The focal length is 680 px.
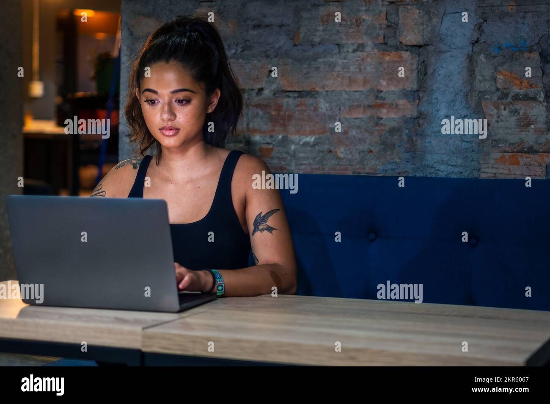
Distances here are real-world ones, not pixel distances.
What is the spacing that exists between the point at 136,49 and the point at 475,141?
4.00ft

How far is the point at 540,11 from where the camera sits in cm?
197

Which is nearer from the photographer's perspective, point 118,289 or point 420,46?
point 118,289

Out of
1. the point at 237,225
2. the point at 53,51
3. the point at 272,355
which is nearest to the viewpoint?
the point at 272,355

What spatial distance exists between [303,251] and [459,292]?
1.44 ft

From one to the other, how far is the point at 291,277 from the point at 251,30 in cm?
103

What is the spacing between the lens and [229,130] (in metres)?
2.06

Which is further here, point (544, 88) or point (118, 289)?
point (544, 88)

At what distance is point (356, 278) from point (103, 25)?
24.9 feet

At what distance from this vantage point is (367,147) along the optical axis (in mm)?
2168

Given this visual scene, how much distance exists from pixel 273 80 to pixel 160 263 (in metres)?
1.24

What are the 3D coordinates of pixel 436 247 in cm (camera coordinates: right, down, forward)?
(43, 12, 183)

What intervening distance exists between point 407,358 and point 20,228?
28.1 inches

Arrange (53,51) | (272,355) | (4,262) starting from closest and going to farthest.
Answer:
(272,355) < (4,262) < (53,51)

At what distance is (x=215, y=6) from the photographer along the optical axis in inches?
92.7

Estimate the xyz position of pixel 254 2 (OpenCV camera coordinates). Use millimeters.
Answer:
(-69, -673, 2297)

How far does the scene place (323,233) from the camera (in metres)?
1.92

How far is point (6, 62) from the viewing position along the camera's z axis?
10.2ft

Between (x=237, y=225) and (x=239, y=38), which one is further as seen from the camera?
(x=239, y=38)

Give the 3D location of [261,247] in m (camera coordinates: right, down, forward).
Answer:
(-0.03, 0.11, 1.65)

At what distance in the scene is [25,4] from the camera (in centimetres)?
839

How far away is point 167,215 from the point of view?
1126 mm

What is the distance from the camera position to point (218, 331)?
1036 mm
